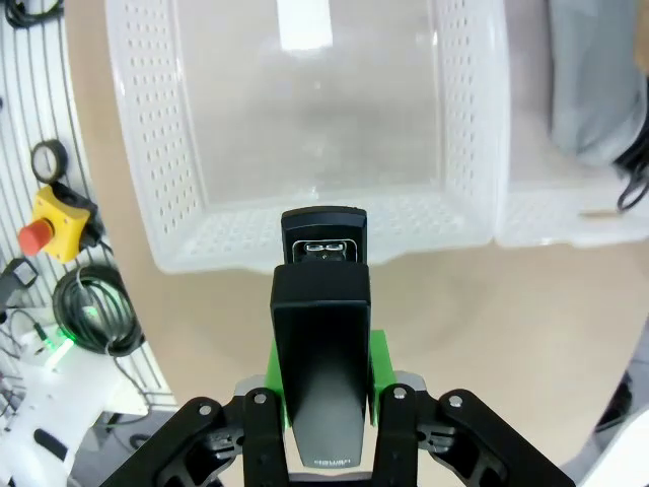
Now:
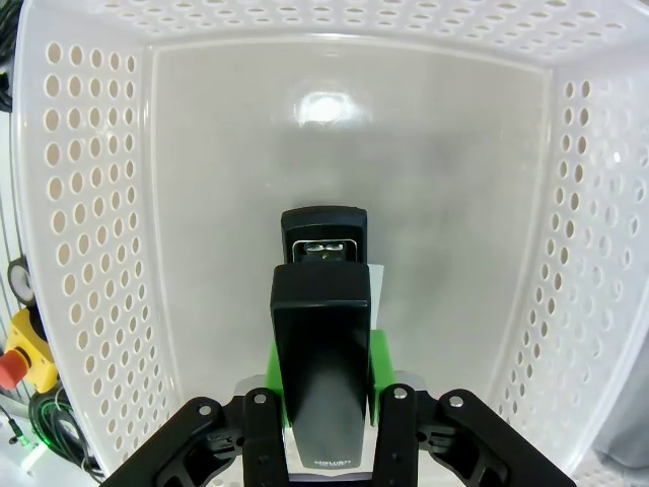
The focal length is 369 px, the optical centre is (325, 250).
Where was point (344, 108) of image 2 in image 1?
out of view
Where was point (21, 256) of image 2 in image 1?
[44, 141]
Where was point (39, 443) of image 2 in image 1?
[63, 342]
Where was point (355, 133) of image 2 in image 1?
out of view
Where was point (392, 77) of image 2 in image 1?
out of view
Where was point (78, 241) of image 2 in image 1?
out of view
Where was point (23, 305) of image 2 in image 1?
[43, 184]
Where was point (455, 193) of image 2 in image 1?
out of view
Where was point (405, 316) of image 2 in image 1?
[351, 17]
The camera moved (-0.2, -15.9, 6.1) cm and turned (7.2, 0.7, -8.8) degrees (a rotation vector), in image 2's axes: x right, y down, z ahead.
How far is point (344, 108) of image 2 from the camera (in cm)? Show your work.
In image 1: out of view, so can't triangulate
Depth by eye ~ 14.6 cm
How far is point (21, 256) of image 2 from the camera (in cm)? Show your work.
In image 1: (44, 141)
Lens distortion: too large to triangulate
Depth by eye ~ 32.4 cm
